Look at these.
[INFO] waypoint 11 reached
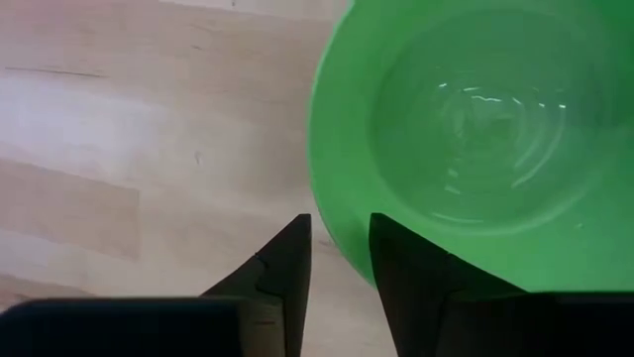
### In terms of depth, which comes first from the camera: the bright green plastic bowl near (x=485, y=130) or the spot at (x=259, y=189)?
the bright green plastic bowl near (x=485, y=130)

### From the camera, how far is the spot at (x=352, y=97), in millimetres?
113mm

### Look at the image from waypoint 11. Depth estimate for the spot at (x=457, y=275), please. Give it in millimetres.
66mm

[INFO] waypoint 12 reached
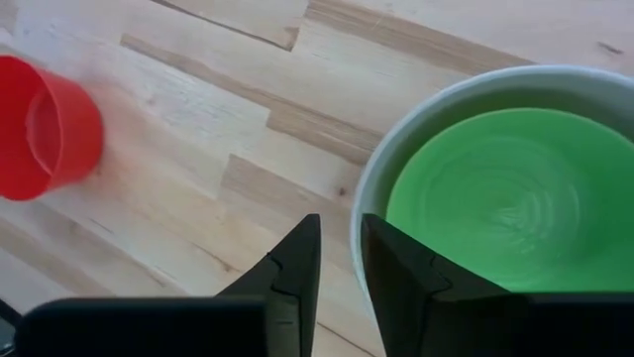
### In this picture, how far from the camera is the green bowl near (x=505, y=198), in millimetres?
189mm

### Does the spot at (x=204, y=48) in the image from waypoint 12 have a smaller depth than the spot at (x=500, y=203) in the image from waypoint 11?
nope

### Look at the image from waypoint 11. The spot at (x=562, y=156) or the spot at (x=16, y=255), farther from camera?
the spot at (x=16, y=255)

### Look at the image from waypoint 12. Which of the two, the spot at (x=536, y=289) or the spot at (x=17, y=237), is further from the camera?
the spot at (x=17, y=237)

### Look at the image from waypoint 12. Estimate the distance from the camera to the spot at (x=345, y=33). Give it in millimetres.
217mm

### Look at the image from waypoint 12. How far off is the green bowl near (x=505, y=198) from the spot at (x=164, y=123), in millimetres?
259mm

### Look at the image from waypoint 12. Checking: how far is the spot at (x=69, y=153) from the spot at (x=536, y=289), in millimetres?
347mm

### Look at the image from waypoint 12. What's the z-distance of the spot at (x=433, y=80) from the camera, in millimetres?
204mm

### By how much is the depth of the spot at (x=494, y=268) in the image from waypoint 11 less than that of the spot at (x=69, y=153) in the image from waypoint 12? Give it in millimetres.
139mm

